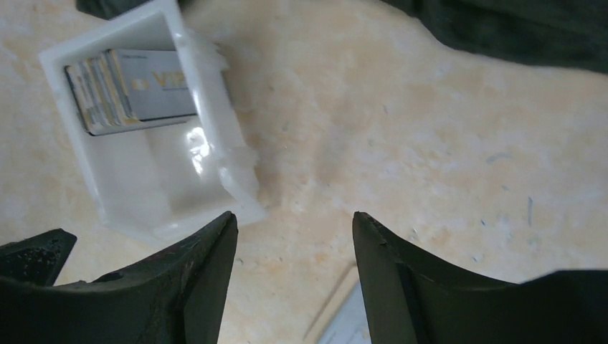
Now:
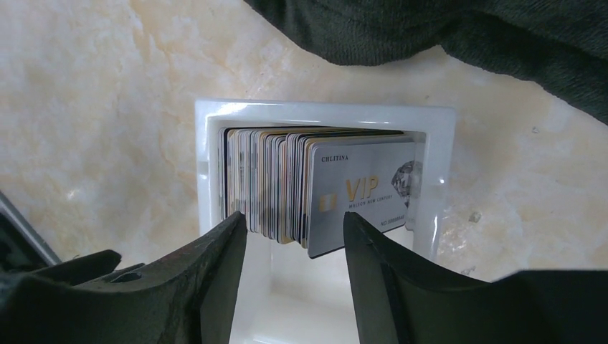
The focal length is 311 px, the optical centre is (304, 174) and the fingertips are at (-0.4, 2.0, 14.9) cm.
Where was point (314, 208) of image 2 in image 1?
[129, 88]
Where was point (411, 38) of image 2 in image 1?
out of view
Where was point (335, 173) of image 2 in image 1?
[139, 66]
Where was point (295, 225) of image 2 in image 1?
[124, 106]
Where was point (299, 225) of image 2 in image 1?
[126, 105]
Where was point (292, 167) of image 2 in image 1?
[109, 70]
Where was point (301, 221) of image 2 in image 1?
[126, 101]
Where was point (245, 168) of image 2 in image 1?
[84, 85]
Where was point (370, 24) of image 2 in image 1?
out of view
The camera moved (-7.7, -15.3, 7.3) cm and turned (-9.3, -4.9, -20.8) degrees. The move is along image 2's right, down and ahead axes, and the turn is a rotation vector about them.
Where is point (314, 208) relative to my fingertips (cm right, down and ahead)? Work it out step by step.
Same point in image 1: (129, 88)
Lens distortion: small
Without the rotation = (129, 88) rotated by (9.3, 4.9, 20.8) degrees = (202, -19)
Shift in y = -19 - 208 = -227 px
Pixels from centre = -19 - 174 = -193 px
Depth = (focal length * move down - pixels from centre * move ahead) / shift = (311 * (-15.3) - (-193) * 7.3) / (-227) = (-4758.3 - (-1408.9)) / (-227) = -3349.4 / (-227) = 14.8 cm
Right of the camera = (x - centre x) * depth / focal length = (314 - 304) * 14.8 / 311 = 0.5 cm
Down from the camera = (y - centre y) * depth / focal length = (208 - 174) * 14.8 / 311 = 1.6 cm
Offset = (right, down, depth) - fingertips = (0.5, 1.6, 14.8) - (-0.4, 2.0, 14.9) = (0.9, -0.4, -0.1) cm
Would the fingertips close on that exact spot? yes
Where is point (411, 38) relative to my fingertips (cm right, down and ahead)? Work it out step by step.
Same point in image 1: out of view, so can't triangulate
Depth ≈ 14.8 cm
Right of the camera = (x - centre x) * depth / focal length = (411 - 304) * 14.8 / 311 = 5.1 cm
Down from the camera = (y - centre y) * depth / focal length = (38 - 174) * 14.8 / 311 = -6.5 cm
Offset = (right, down, depth) - fingertips = (5.1, -6.5, 14.8) - (-0.4, 2.0, 14.9) = (5.5, -8.5, -0.1) cm
Would the fingertips close on that exact spot? no
